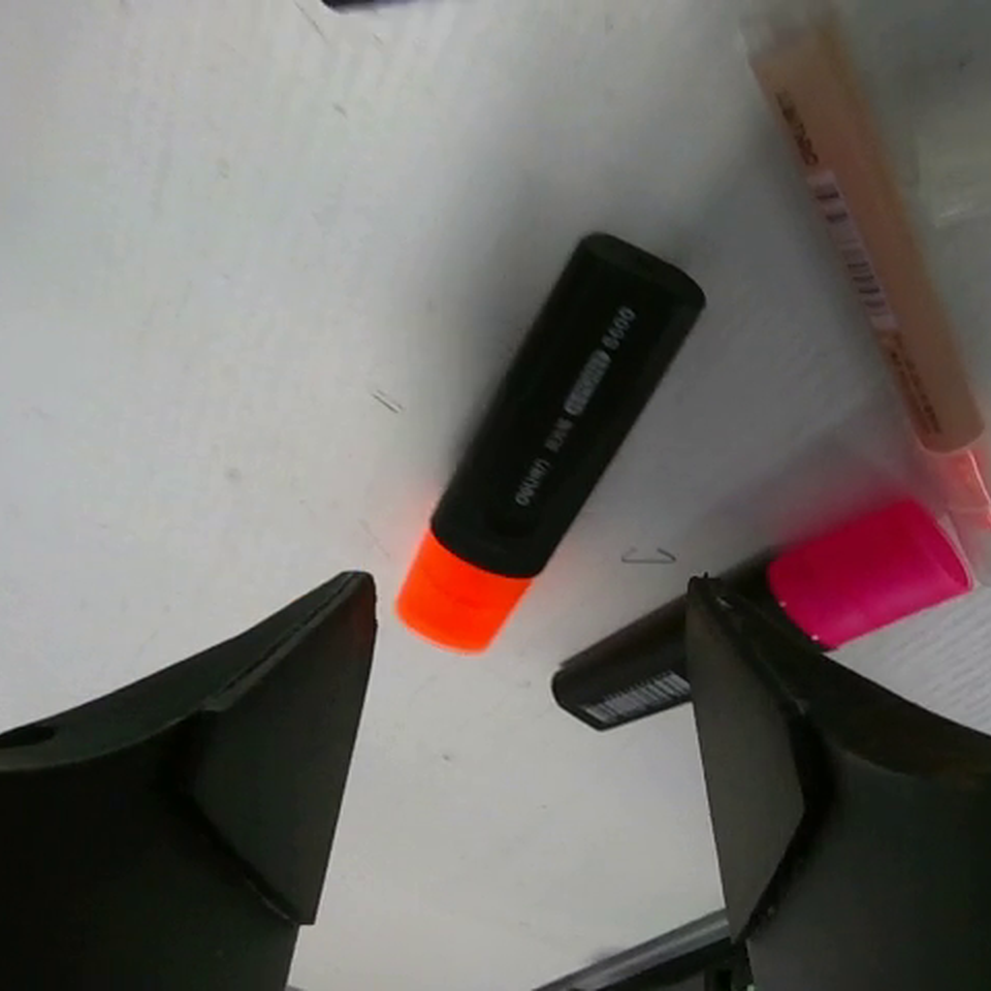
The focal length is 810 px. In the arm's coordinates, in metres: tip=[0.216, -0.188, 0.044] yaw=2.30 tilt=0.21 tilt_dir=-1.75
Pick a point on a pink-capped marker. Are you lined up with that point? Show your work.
Pink-capped marker: pixel (851, 579)
Where the gripper would land: (543, 521)
Gap right in the picture ≈ 0.062 m
Gap up in the picture ≈ -0.009 m
Picture right, in the arm's axes = (cos(yaw), sin(yaw)) = (cos(2.30), sin(2.30)) = (-0.666, 0.746)
Picture up, in the arm's axes = (-sin(yaw), cos(yaw)) = (-0.746, -0.666)
Move = gap right × picture right + gap up × picture up = 0.062 × (-0.666, 0.746) + (-0.009) × (-0.746, -0.666) = (-0.035, 0.052) m
Goal = tip + move = (0.216, -0.188) + (-0.035, 0.052) = (0.181, -0.136) m
Distance to move = √((-0.035)² + 0.052²) = 0.063 m
Lined up (within 0.02 m)? 0.063 ≥ 0.02, so no
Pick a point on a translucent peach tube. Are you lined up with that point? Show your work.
Translucent peach tube: pixel (882, 248)
Where the gripper would land: (543, 521)
Gap right in the picture ≈ 0.053 m
Gap up in the picture ≈ 0.059 m
Picture right, in the arm's axes = (cos(yaw), sin(yaw)) = (cos(2.30), sin(2.30)) = (-0.666, 0.746)
Picture up, in the arm's axes = (-sin(yaw), cos(yaw)) = (-0.746, -0.666)
Move = gap right × picture right + gap up × picture up = 0.053 × (-0.666, 0.746) + 0.059 × (-0.746, -0.666) = (-0.079, 0.000) m
Goal = tip + move = (0.216, -0.188) + (-0.079, 0.000) = (0.137, -0.188) m
Distance to move = √((-0.079)² + 0.000²) = 0.079 m
Lined up (within 0.02 m)? 0.079 ≥ 0.02, so no
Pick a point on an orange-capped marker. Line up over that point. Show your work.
Orange-capped marker: pixel (552, 424)
Where the gripper would land: (543, 521)
Gap right in the picture ≈ 0.001 m
Gap up in the picture ≈ 0.024 m
Picture right, in the arm's axes = (cos(yaw), sin(yaw)) = (cos(2.30), sin(2.30)) = (-0.666, 0.746)
Picture up, in the arm's axes = (-sin(yaw), cos(yaw)) = (-0.746, -0.666)
Move = gap right × picture right + gap up × picture up = 0.001 × (-0.666, 0.746) + 0.024 × (-0.746, -0.666) = (-0.019, -0.015) m
Goal = tip + move = (0.216, -0.188) + (-0.019, -0.015) = (0.197, -0.203) m
Distance to move = √((-0.019)² + (-0.015)²) = 0.024 m
Lined up before moving (within 0.02 m)? 0.024 ≥ 0.02, so no
